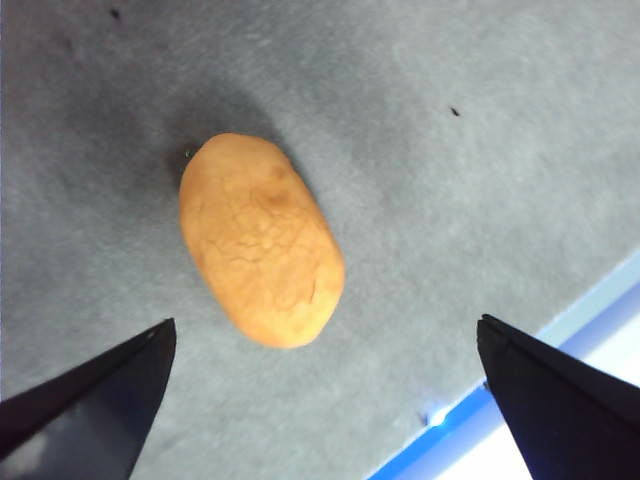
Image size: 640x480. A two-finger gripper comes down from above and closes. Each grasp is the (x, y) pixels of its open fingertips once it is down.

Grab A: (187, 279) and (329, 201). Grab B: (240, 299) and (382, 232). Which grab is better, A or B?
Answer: A

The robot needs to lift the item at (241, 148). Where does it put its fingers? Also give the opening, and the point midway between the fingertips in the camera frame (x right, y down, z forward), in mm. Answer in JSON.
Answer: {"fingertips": [[178, 279], [335, 197]], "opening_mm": 76, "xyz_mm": [-30, -1, 198]}

